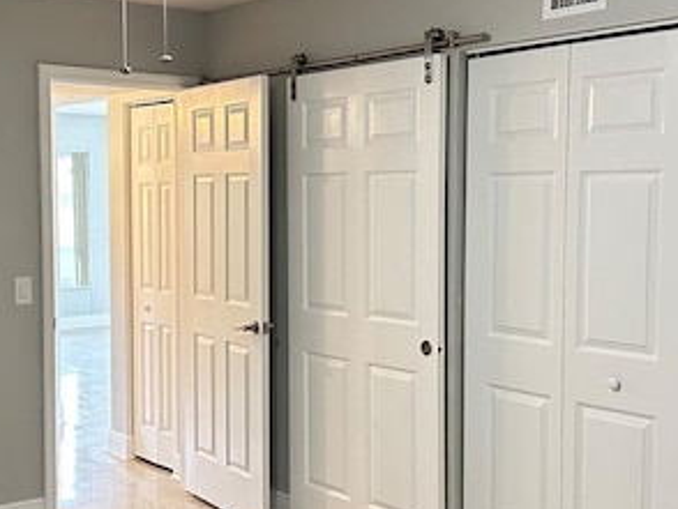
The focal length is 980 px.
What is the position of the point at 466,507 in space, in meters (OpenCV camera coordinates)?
(0.48, 0.95, 3.74)

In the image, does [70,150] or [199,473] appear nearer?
[199,473]

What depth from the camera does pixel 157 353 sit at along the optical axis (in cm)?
523

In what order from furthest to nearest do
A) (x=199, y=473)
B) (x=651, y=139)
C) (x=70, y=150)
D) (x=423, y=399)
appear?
(x=70, y=150), (x=199, y=473), (x=423, y=399), (x=651, y=139)

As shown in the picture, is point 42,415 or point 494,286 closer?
point 494,286

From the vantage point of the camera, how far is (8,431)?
4265mm

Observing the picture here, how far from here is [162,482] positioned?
200 inches

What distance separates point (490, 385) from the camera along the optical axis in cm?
364

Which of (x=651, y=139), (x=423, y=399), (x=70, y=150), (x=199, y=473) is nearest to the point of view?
(x=651, y=139)

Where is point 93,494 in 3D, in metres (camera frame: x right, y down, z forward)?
(-1.24, 1.21, 4.88)

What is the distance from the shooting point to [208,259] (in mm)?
4601

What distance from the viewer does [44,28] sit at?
4.28 meters

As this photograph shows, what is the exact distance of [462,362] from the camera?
3.73 meters

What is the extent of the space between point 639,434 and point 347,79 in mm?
1759

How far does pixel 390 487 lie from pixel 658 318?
4.37 ft

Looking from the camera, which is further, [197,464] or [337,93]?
[197,464]

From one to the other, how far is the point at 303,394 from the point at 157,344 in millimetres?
1214

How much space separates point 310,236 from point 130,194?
1.64 meters

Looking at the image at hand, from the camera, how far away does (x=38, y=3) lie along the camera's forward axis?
14.0 ft

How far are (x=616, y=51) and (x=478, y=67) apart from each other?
0.55m

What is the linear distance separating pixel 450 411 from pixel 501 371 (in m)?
0.29

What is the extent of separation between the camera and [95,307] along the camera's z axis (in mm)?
11175

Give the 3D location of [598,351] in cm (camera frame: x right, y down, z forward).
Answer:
(84, 32, 330)
